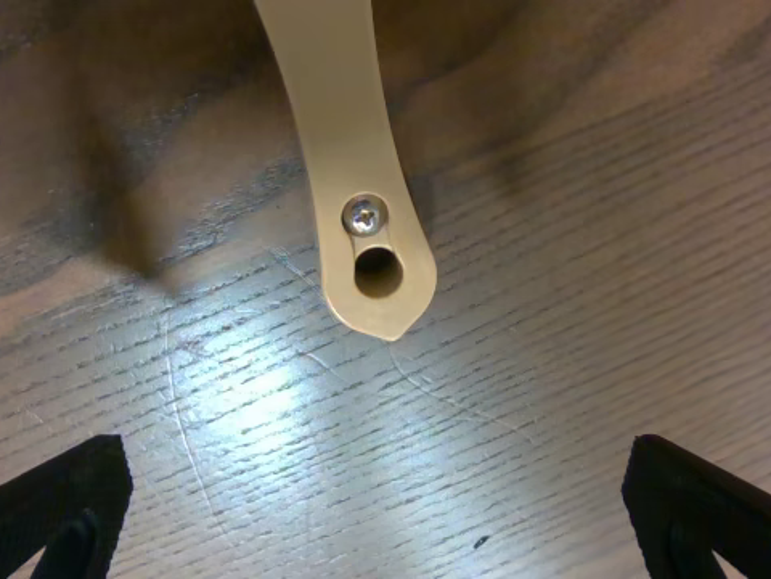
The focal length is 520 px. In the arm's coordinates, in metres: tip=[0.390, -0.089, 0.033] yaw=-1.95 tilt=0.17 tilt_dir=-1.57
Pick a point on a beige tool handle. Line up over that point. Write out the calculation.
Beige tool handle: at (379, 275)
Going straight down, the gripper lands at: (346, 362)
Gap right in the picture ≈ 0.006 m
Gap up in the picture ≈ 0.028 m
Picture right, in the arm's axes = (cos(yaw), sin(yaw)) = (cos(-1.95), sin(-1.95)) = (-0.370, -0.929)
Picture up, in the arm's axes = (-sin(yaw), cos(yaw)) = (0.929, -0.370)
Move = gap right × picture right + gap up × picture up = 0.006 × (-0.370, -0.929) + 0.028 × (0.929, -0.370) = (0.024, -0.016) m
Target = tip + move = (0.390, -0.089) + (0.024, -0.016) = (0.414, -0.105) m
Length of the move = √(0.024² + (-0.016)²) = 0.029 m
Lined up before moving (within 0.02 m)? 0.029 ≥ 0.02, so no
